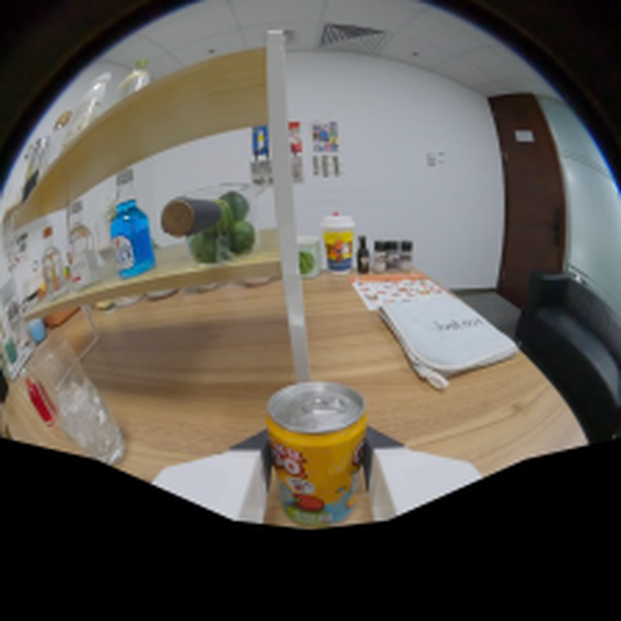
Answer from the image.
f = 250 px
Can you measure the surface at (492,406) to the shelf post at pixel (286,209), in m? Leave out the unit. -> 0.282
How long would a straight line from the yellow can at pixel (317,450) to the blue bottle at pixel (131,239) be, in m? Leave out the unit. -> 0.200
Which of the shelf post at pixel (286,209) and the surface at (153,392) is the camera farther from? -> surface at (153,392)
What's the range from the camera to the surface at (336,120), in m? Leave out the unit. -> 1.496
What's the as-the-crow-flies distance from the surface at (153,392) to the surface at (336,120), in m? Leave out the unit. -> 2.119
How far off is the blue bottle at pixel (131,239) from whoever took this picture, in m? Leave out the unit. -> 0.151
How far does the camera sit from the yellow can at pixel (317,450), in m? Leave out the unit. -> 0.088
